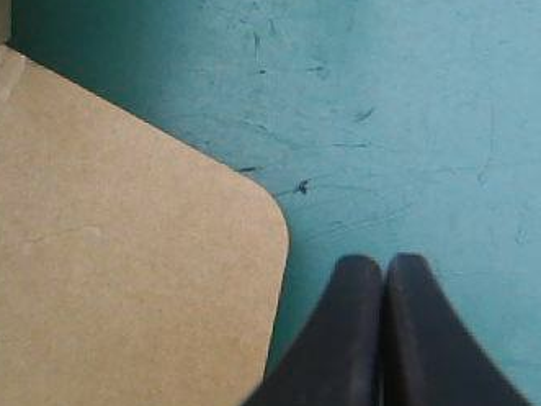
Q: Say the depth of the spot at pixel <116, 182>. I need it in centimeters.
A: 27.9 centimeters
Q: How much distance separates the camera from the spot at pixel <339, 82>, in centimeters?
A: 27.9 centimeters
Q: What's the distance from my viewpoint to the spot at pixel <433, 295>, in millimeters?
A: 103 millimeters
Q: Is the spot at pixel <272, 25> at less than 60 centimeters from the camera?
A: yep
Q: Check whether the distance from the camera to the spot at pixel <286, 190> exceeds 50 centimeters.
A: nope
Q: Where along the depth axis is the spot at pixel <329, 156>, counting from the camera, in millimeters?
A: 277 millimeters
